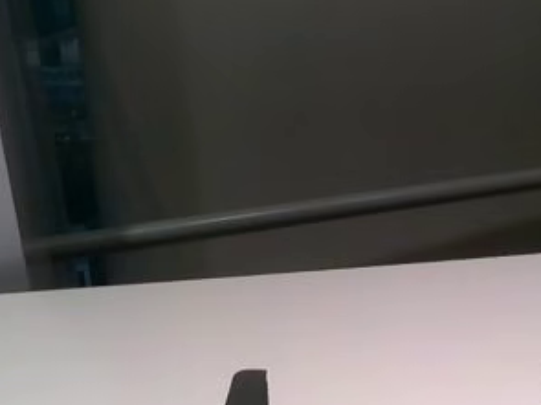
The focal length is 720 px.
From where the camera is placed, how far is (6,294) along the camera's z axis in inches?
21.24

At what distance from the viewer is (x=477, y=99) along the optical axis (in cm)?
95.2

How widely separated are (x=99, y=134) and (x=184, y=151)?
10.1cm

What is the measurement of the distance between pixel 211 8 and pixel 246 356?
555 millimetres

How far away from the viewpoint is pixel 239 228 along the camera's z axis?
2.776 ft

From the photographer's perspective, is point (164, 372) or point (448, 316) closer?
point (164, 372)

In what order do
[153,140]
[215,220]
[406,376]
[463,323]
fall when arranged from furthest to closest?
[153,140]
[215,220]
[463,323]
[406,376]

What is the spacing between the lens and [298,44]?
2.925 feet

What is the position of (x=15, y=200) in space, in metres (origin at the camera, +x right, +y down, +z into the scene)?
(-0.175, -0.001, 0.528)

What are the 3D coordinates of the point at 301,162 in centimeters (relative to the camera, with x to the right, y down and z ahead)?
(4.2, -5.3, 94.4)

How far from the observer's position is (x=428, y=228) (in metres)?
1.015

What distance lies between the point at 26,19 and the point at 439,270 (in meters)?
0.578

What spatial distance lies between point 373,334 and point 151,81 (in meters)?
0.552

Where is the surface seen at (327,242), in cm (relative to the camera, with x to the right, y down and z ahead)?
(8.0, 5.6, 99.6)

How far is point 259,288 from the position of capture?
494 millimetres

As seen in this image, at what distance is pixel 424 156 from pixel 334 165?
0.416 feet

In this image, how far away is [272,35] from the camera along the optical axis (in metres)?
0.884

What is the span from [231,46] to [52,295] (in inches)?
18.14

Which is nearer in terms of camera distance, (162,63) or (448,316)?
(448,316)

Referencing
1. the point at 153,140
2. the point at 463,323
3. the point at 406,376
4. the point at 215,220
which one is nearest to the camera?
the point at 406,376

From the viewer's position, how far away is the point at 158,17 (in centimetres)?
86.0

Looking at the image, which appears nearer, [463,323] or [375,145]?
[463,323]

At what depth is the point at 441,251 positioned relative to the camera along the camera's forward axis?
1.030 meters
